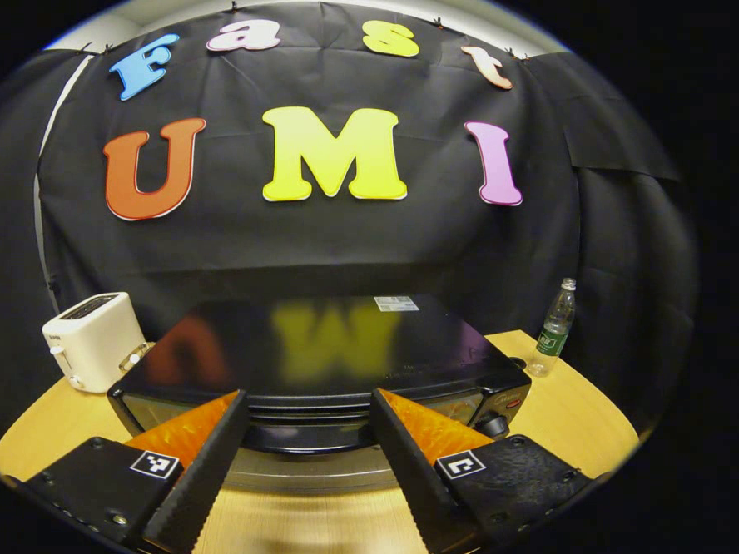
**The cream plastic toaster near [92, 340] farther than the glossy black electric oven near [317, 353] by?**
4 cm

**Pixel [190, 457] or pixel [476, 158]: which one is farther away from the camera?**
Pixel [476, 158]

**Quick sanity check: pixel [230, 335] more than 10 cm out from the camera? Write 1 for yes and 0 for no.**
1

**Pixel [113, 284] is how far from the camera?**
45 cm

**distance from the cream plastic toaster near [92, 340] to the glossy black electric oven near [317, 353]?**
40 cm

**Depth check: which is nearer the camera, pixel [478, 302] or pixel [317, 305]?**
Pixel [317, 305]

